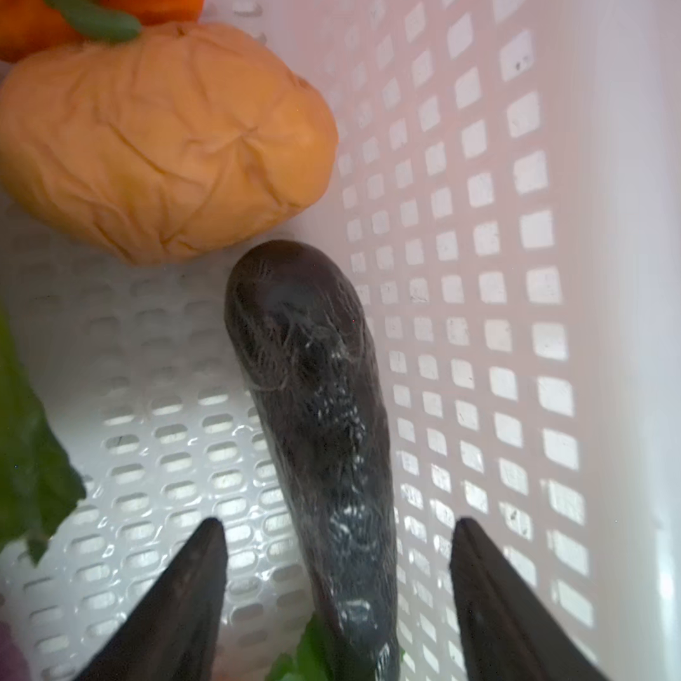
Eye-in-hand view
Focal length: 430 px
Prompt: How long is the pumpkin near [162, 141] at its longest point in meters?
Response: about 0.076 metres

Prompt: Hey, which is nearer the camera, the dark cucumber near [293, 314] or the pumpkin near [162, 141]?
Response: the pumpkin

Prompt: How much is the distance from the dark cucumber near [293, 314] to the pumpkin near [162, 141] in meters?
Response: about 0.050 metres

